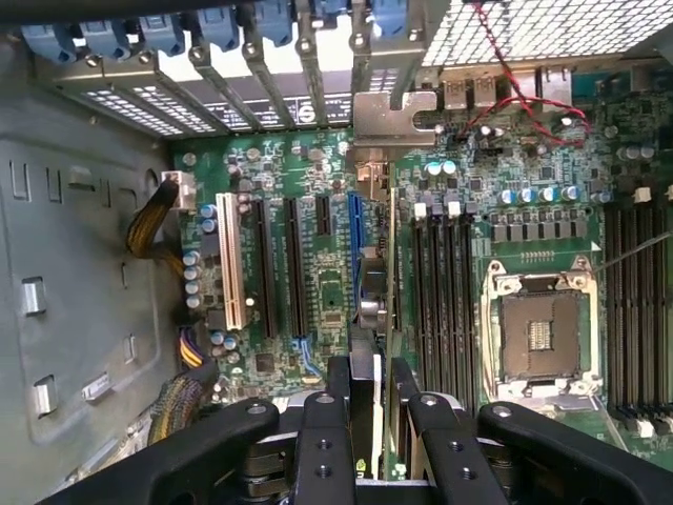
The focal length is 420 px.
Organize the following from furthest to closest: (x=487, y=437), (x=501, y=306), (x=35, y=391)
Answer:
(x=501, y=306) > (x=35, y=391) > (x=487, y=437)

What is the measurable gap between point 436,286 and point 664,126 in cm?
17.6

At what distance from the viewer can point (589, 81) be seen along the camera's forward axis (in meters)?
0.25

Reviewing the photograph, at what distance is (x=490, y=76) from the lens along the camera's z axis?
0.789 ft

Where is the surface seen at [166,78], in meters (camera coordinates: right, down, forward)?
(-0.067, -0.071, 0.163)

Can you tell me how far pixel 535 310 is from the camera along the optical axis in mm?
266

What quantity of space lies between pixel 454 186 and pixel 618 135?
0.11 m

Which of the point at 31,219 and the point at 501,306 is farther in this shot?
the point at 501,306

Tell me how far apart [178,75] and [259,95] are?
41mm

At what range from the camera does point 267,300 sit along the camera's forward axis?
26.4 cm

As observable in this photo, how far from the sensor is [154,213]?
0.20 m

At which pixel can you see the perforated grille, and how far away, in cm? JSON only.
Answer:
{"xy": [525, 33], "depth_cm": 18.8}

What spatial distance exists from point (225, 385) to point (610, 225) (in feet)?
0.88

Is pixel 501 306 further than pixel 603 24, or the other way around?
pixel 501 306

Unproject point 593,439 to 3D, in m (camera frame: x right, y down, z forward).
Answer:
(0.056, 0.040, 0.089)

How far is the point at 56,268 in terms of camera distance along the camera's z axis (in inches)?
6.51

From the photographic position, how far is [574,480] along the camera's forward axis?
3.32 inches

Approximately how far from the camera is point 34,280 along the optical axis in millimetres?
154
